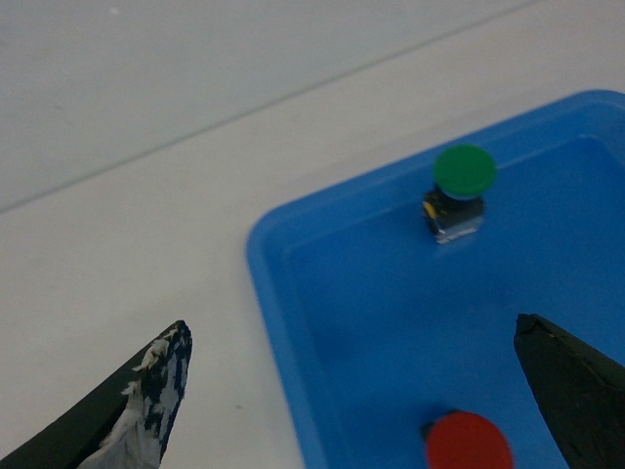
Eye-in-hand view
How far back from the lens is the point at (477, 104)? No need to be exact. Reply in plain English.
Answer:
The distance from the camera to the point at (477, 104) is 0.36 metres.
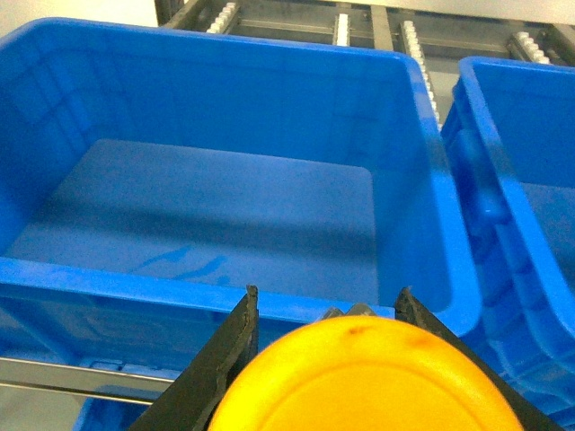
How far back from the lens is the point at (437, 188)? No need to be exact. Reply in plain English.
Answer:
The distance from the camera to the point at (437, 188) is 0.26 metres.
